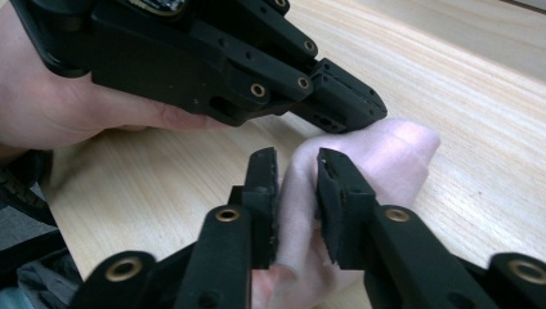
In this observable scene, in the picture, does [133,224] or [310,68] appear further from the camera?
[133,224]

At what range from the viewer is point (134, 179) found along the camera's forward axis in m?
0.16

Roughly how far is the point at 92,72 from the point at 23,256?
0.707ft

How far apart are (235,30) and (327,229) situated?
8.1cm

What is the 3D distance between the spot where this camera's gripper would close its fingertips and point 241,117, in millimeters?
30

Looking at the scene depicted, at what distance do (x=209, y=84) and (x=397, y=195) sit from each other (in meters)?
0.07

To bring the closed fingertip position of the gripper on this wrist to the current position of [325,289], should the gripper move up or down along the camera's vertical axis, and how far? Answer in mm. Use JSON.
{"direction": "down", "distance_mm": 37}

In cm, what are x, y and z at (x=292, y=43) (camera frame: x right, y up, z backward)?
(0.8, 4.4, -11.0)

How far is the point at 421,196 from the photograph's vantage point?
0.13 m

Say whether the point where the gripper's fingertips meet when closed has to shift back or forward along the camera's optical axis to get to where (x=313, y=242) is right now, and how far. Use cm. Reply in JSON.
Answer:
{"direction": "back", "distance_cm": 2.2}

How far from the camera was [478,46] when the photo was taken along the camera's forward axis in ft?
0.50

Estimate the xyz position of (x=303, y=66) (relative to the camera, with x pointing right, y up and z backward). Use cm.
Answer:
(1.3, 3.7, -11.8)

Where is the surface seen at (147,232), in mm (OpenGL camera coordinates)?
(-66, -41, -147)

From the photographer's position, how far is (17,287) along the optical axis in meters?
0.20

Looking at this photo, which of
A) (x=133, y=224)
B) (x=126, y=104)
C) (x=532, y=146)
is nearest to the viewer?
(x=126, y=104)

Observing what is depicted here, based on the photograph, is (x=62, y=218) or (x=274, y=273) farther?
(x=62, y=218)

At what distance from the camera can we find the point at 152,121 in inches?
4.24

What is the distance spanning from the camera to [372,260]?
0.222 feet

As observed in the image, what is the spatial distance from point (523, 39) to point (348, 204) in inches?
6.17

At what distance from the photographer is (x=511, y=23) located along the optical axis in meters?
0.15

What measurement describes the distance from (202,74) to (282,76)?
0.03 metres

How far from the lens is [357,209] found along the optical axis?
70mm

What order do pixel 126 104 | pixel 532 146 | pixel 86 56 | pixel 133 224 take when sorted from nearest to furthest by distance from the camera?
pixel 86 56, pixel 126 104, pixel 532 146, pixel 133 224

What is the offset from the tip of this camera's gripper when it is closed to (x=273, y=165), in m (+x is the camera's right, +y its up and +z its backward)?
(-0.009, 0.003, 0.026)

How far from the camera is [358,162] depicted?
93 mm

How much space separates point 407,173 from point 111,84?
0.11 meters
